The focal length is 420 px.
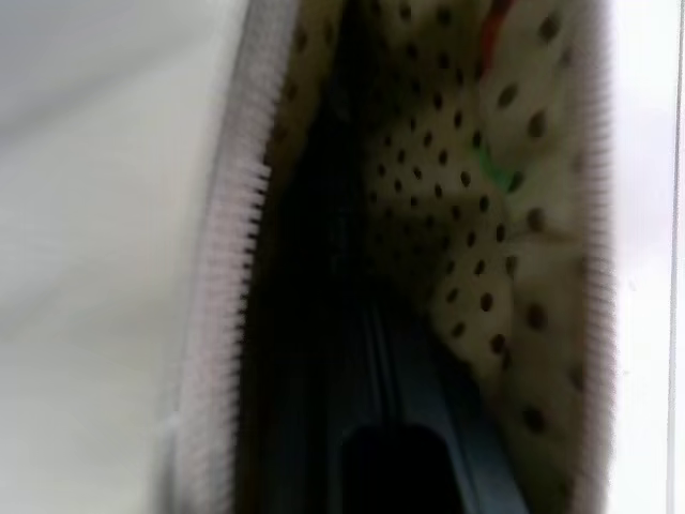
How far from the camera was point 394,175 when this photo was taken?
98 mm

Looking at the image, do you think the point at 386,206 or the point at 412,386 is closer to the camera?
the point at 412,386

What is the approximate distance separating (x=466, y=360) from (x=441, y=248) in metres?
0.026

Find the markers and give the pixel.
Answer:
[491,33]

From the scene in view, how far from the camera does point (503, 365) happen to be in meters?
0.065

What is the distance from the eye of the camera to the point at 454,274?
81 millimetres

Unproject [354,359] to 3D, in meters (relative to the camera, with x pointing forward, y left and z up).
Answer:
(0.063, -0.003, -0.015)

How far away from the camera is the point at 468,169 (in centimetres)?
8.2

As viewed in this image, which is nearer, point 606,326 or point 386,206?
point 606,326

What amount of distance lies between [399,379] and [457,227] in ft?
0.118

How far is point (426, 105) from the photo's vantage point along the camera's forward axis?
0.294 feet

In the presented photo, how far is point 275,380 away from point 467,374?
0.029 meters

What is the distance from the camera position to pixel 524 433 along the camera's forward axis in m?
0.061

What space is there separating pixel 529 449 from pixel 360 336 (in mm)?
29

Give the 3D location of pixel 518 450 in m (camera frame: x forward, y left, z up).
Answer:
(0.062, -0.027, -0.028)

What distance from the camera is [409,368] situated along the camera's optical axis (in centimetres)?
6.2

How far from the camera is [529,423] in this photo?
61 millimetres

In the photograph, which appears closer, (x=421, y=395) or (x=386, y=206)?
(x=421, y=395)
